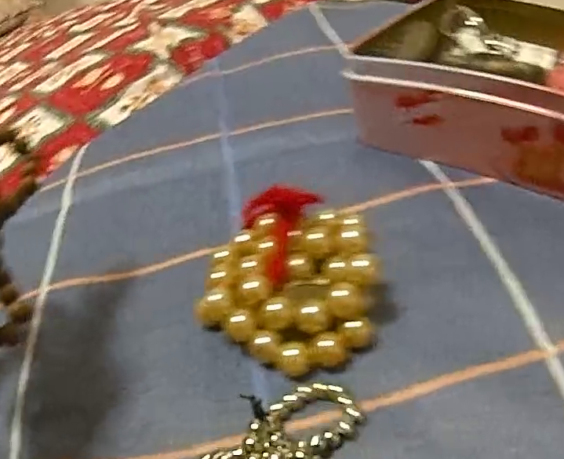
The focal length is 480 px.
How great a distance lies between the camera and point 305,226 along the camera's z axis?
167 mm

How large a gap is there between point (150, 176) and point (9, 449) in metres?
0.154

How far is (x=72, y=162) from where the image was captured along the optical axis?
27.8 cm

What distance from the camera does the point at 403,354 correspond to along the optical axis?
5.58 inches

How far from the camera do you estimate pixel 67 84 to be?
0.437m

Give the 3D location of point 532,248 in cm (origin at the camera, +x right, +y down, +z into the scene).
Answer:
(9.3, 0.2, 16.3)

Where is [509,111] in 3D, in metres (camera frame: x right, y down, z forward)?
(0.089, -0.053, 0.175)

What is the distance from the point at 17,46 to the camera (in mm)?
1015

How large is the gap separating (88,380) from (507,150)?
18.8cm

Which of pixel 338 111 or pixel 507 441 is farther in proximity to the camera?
pixel 338 111

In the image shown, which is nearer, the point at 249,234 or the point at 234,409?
the point at 234,409

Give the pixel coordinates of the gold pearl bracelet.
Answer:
[292, 290]

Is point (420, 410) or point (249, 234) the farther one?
point (249, 234)

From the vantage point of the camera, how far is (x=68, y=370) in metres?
0.160

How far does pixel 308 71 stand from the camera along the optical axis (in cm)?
31.0

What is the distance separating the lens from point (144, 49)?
444 millimetres

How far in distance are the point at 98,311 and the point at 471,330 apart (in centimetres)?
14.0

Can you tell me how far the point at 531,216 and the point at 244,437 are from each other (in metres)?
0.138
